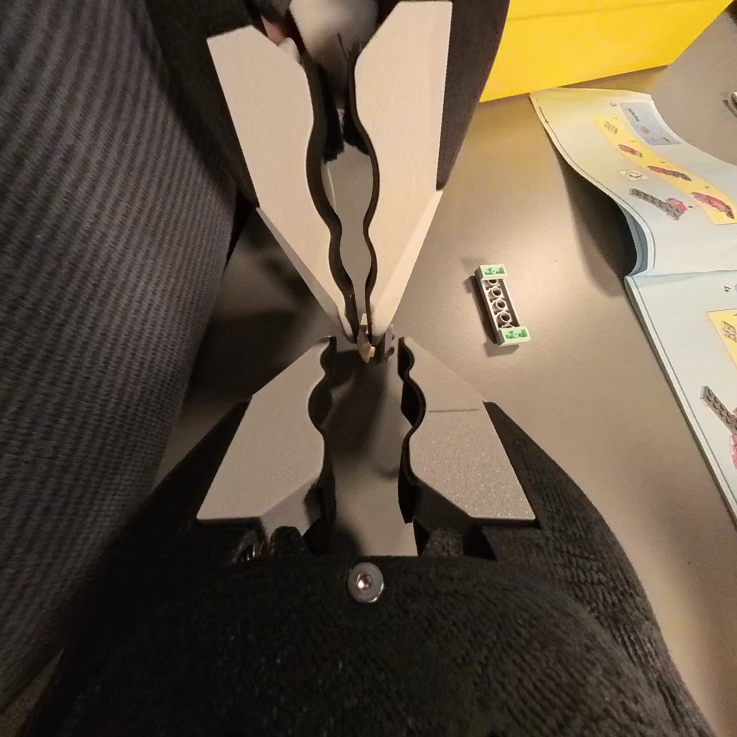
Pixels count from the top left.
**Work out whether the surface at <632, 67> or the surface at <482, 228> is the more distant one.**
The surface at <632, 67>

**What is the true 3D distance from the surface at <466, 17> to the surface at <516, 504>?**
11.7 centimeters

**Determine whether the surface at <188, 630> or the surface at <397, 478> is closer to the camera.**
The surface at <188, 630>

